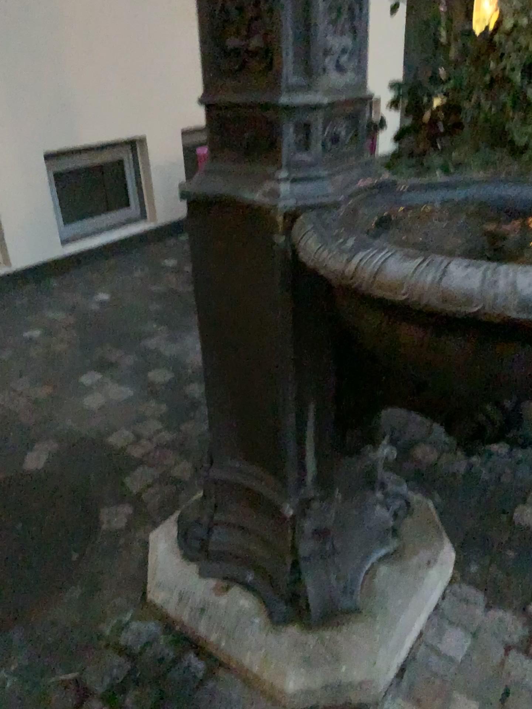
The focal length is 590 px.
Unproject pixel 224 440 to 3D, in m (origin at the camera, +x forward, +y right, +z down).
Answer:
(1.32, -0.09, 0.21)

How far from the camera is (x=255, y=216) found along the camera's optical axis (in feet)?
3.41

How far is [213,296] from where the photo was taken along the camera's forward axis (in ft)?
3.88

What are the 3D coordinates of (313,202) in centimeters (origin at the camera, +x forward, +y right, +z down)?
(97, 8, -24)

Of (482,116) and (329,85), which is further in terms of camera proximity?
(482,116)

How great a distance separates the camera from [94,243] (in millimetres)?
3697

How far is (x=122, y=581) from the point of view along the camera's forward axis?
5.06 feet

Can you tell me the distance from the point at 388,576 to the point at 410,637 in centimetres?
14

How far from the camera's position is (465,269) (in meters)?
0.71

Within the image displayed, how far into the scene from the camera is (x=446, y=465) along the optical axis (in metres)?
1.87

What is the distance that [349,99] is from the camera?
41.3 inches

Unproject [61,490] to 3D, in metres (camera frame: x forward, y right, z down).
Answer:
(1.86, -0.65, 0.45)

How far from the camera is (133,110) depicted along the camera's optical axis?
3656 millimetres

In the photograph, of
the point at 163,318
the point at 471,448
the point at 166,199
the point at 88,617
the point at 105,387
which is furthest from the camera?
the point at 166,199

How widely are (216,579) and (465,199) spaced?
1.03 m

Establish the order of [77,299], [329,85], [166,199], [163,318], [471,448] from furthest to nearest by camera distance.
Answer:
[166,199] > [77,299] > [163,318] > [471,448] > [329,85]

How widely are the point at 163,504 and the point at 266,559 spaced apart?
0.53m

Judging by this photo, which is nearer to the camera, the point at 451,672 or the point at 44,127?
the point at 451,672

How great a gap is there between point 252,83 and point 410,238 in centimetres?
40

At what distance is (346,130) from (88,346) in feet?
6.32

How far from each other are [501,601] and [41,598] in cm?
118

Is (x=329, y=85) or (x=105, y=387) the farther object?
(x=105, y=387)

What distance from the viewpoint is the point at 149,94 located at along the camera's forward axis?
371cm
